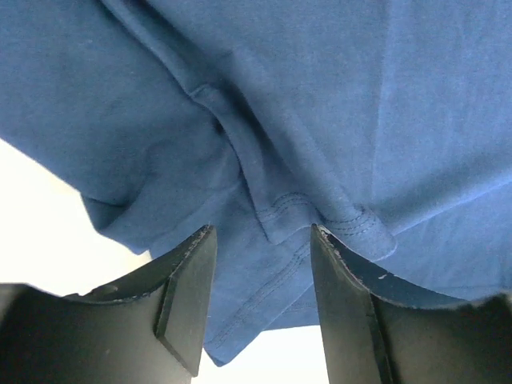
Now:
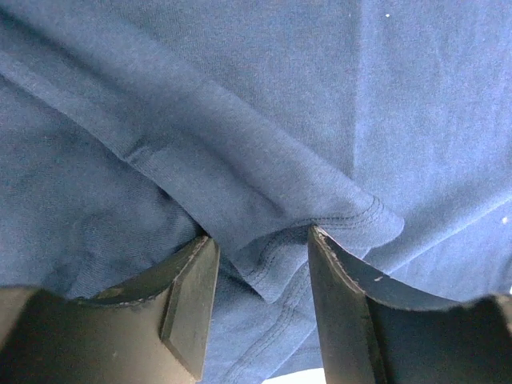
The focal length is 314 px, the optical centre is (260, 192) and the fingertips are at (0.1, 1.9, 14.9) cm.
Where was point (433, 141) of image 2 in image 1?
[452, 110]
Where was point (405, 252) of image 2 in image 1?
[420, 211]
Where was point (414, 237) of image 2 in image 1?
[430, 198]
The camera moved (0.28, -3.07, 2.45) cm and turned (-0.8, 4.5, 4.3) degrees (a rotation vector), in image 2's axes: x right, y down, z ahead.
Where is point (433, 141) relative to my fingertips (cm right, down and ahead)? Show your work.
Match in image 1: (452, 110)
Lens distortion: small
Corrected for the turn = (452, 110) rotated by (0.8, -4.5, -4.3) degrees = (414, 96)
Parallax in y = 96 - 141 = -45 px
Pixels from centre = 96 - 192 = -96 px
Depth = (focal length * move down - pixels from centre * move ahead) / parallax = (314 * (-3.07) - (-96) * 2.45) / (-45) = (-963.98 - (-235.2)) / (-45) = -728.78 / (-45) = 16.2 cm
Right of the camera = (x - centre x) * depth / focal length = (433 - 260) * 16.2 / 314 = 8.9 cm
Down from the camera = (y - centre y) * depth / focal length = (141 - 192) * 16.2 / 314 = -2.6 cm
From the fingertips = (right, down, depth) - fingertips = (8.9, -2.6, 16.2) - (0.1, 1.9, 14.9) = (8.8, -4.5, 1.3) cm
Would the fingertips close on that exact spot? no
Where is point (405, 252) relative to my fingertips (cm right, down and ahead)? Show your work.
Match in image 1: (420, 211)
Lens distortion: small
Corrected for the turn = (420, 211) rotated by (0.8, -4.5, -4.3) degrees = (391, 195)
Parallax in y = 195 - 252 = -57 px
Pixels from centre = 195 - 192 = 3 px
Depth = (focal length * move down - pixels from centre * move ahead) / parallax = (314 * (-3.07) - 3 * 2.45) / (-57) = (-963.98 - 7.35) / (-57) = -971.33 / (-57) = 17.0 cm
Right of the camera = (x - centre x) * depth / focal length = (405 - 260) * 17.0 / 314 = 7.9 cm
Down from the camera = (y - centre y) * depth / focal length = (252 - 192) * 17.0 / 314 = 3.2 cm
From the fingertips = (right, down, depth) - fingertips = (7.9, 3.2, 17.0) - (0.1, 1.9, 14.9) = (7.8, 1.3, 2.1) cm
Would the fingertips close on that exact spot? no
